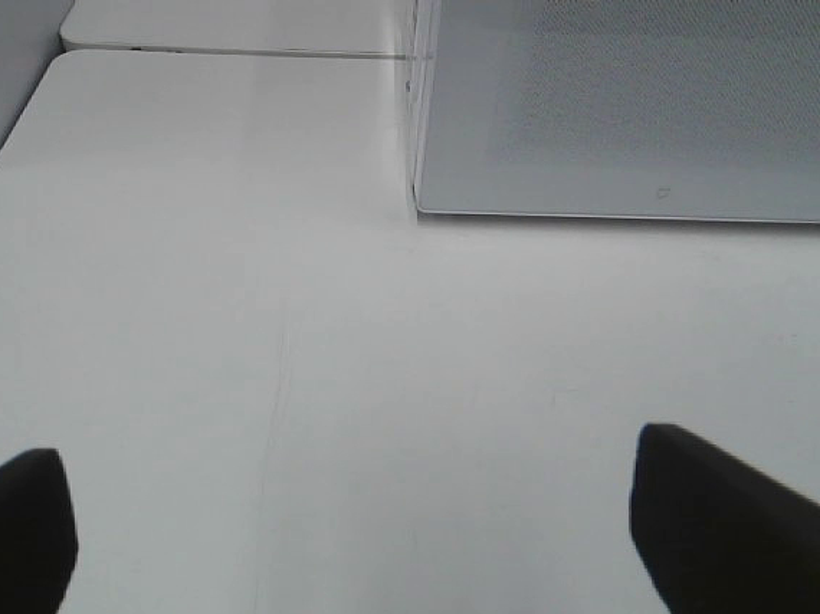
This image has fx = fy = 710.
**I need to line up with the microwave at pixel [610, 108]. How far sideways (inches)?**
right 6.8

**If we only count the gripper's forward direction, how far is the microwave from the fingertips (inches)? Digits only.**
15.1

**Estimate the vertical offset, in the gripper's frame, from the end-effector axis to the microwave. Use inches.**
up 1.2

